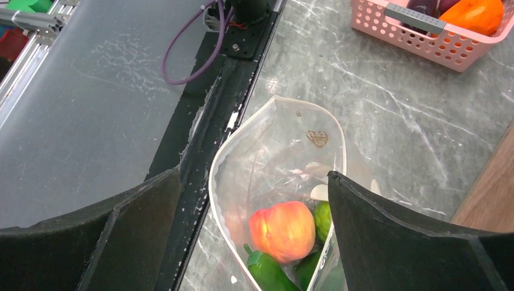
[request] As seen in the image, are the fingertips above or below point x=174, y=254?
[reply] The fingertips appear above point x=174, y=254 in the image.
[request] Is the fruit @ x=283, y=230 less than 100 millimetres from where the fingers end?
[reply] no
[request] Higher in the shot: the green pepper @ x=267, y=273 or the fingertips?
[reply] The fingertips are higher in the shot.
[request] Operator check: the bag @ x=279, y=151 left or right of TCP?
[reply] For the bag @ x=279, y=151, it's right.
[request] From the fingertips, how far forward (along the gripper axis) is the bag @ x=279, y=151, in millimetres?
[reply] About 176 millimetres, forward only.
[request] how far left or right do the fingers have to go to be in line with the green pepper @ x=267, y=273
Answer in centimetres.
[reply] About 1 centimetre to the right.
